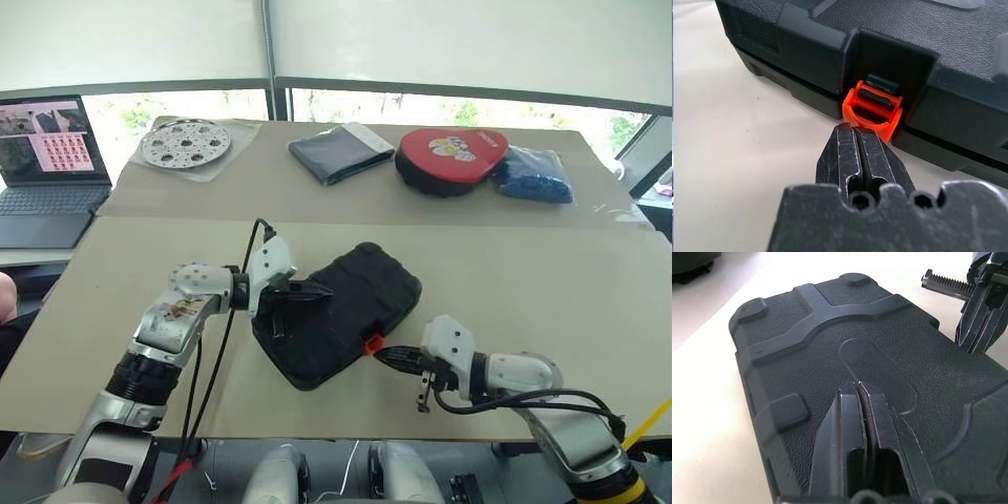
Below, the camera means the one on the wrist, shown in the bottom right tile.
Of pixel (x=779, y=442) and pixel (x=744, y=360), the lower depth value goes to pixel (x=779, y=442).
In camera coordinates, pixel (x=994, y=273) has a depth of 13.3 cm.
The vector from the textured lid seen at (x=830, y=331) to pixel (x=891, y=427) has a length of 9.8 cm.
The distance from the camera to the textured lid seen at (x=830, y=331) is 14.6 cm.
